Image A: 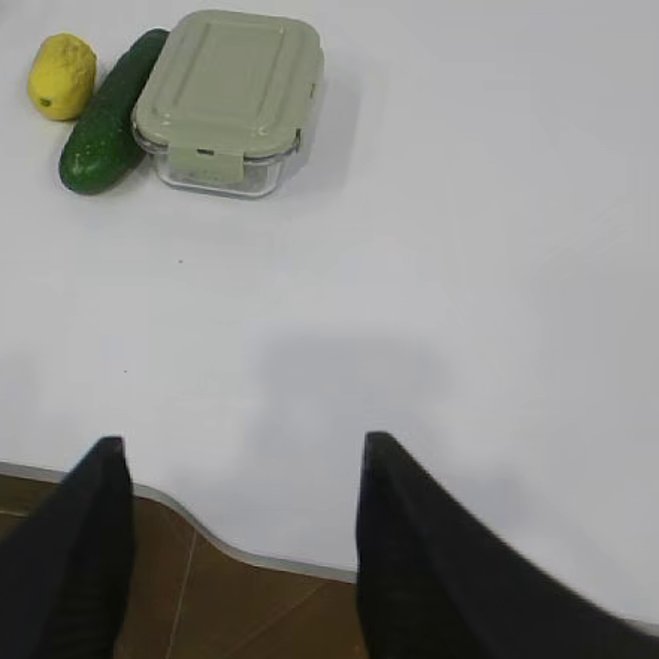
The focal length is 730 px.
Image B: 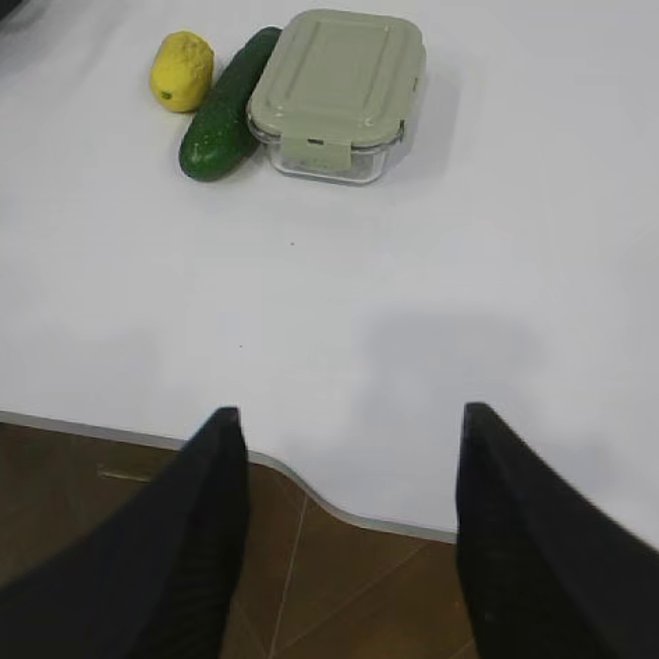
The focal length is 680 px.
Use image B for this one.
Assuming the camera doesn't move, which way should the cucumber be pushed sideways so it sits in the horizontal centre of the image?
right

